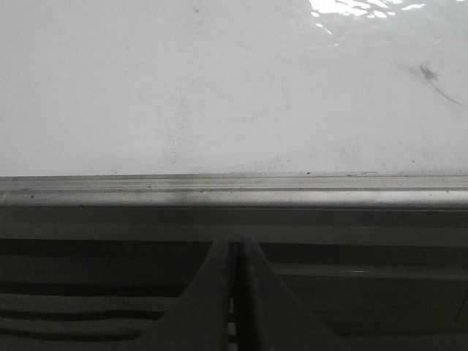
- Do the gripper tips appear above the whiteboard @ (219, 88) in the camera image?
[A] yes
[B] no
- [B] no
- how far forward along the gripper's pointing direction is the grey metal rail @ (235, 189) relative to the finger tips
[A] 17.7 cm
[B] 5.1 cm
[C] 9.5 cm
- [C] 9.5 cm
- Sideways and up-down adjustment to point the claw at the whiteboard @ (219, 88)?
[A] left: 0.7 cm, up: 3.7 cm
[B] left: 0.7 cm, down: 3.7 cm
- [A] left: 0.7 cm, up: 3.7 cm
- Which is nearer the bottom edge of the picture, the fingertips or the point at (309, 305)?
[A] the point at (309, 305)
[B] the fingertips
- [A] the point at (309, 305)
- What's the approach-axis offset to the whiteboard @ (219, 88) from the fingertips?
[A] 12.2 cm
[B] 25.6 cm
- [A] 12.2 cm
